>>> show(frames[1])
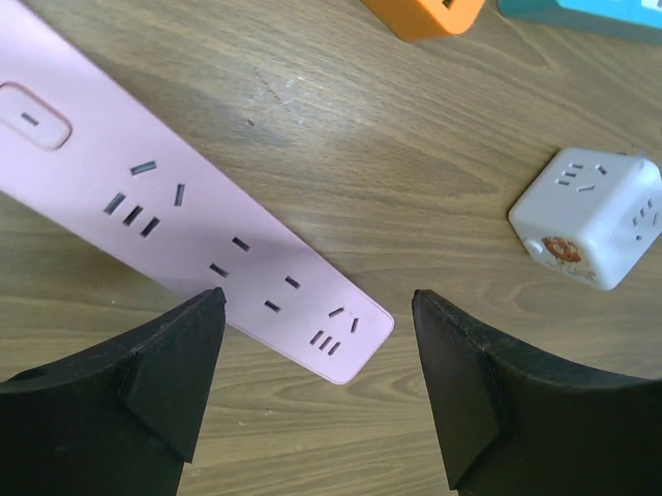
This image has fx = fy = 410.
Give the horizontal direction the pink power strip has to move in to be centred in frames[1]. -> Right.
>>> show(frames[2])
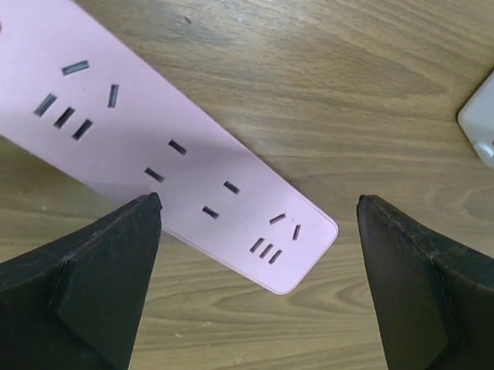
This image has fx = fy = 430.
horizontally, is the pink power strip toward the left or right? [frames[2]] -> Left.
